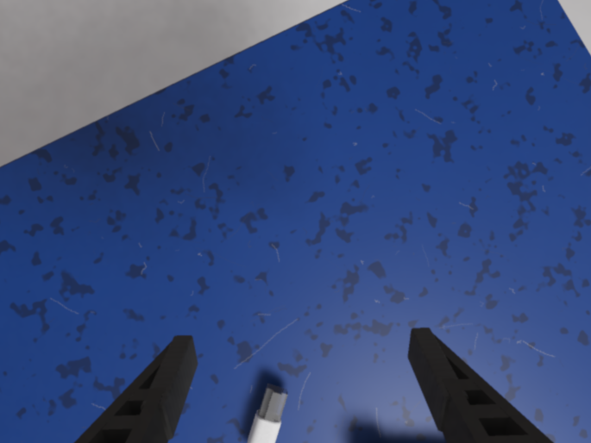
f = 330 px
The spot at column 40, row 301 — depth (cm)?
About 18.4 cm.
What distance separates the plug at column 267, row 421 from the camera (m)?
About 0.173 m.
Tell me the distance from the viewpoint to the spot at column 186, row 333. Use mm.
About 186 mm.
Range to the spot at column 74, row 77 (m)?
About 1.094 m.
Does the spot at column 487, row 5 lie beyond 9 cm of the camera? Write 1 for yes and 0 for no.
1
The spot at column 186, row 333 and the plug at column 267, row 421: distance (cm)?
About 6.4 cm.
